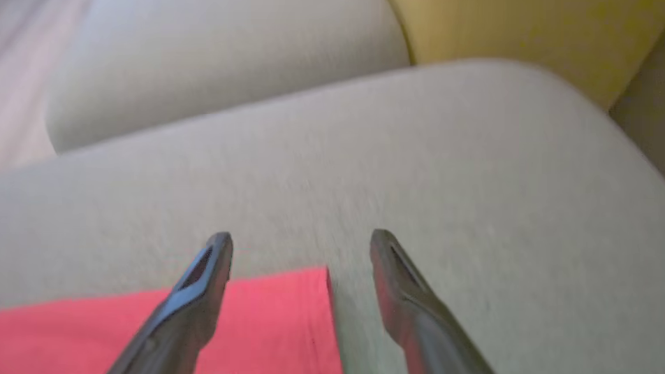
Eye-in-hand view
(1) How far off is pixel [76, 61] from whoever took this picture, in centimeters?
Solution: 50.1cm
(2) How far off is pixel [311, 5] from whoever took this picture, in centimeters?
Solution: 49.1cm
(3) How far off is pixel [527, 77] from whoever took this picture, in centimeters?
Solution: 35.0cm
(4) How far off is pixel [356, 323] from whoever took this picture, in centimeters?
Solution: 20.3cm
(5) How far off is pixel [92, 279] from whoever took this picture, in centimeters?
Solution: 23.3cm
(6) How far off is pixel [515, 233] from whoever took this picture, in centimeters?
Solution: 23.4cm
